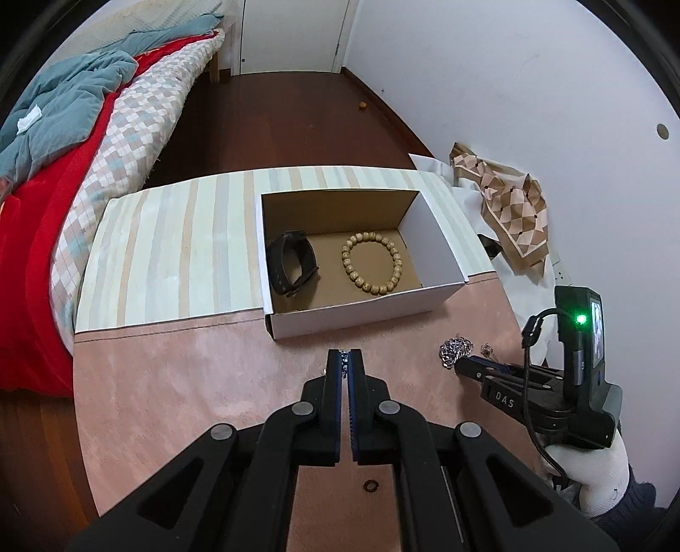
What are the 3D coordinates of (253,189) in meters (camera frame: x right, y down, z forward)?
(-0.118, -0.132, 0.317)

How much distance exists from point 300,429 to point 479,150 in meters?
1.14

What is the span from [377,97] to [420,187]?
1.52 meters

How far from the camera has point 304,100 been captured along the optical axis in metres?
1.34

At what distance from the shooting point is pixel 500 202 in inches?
28.88

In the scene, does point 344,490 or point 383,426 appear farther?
point 344,490

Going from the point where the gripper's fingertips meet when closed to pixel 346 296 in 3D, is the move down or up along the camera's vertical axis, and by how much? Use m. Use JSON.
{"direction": "up", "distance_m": 0.026}

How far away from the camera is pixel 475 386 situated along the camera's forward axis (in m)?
0.26

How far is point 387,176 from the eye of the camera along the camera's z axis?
0.38 metres

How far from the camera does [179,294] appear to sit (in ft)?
0.77

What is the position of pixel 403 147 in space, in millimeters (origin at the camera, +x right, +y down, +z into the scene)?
(337, -774, 1259)

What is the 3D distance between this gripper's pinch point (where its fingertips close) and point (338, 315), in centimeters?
8.0

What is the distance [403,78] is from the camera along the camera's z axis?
1118mm

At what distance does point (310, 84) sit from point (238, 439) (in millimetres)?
2131

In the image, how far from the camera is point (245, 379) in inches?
8.50

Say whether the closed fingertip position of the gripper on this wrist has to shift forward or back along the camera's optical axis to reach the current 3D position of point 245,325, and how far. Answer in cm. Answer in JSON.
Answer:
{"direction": "forward", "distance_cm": 10.8}

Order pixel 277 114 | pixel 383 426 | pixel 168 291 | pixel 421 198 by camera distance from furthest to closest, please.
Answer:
pixel 277 114 → pixel 421 198 → pixel 168 291 → pixel 383 426

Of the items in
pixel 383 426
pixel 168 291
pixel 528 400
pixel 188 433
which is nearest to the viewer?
pixel 383 426

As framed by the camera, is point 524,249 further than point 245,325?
Yes

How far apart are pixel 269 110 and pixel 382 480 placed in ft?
5.40

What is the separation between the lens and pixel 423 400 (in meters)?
0.24

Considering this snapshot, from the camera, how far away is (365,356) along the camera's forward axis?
0.25 m

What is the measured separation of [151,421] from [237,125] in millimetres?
1394

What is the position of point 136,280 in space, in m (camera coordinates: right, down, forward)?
(-0.233, -0.009, 0.228)

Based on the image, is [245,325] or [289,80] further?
[289,80]

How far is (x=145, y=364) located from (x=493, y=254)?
875 millimetres

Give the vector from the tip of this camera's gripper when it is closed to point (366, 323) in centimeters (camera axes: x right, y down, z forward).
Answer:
(2.5, 0.0, 12.8)
